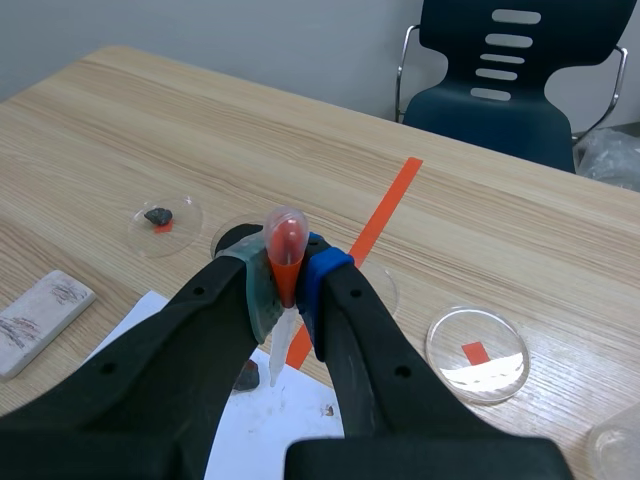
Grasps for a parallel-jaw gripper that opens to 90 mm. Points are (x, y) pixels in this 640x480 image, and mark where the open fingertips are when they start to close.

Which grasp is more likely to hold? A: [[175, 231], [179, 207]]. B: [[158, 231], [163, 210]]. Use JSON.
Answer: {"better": "B", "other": "misses"}

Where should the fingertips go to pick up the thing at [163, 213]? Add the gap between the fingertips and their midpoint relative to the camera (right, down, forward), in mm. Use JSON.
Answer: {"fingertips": [[154, 235], [166, 205]], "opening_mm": 47, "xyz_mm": [-199, -22, 469]}

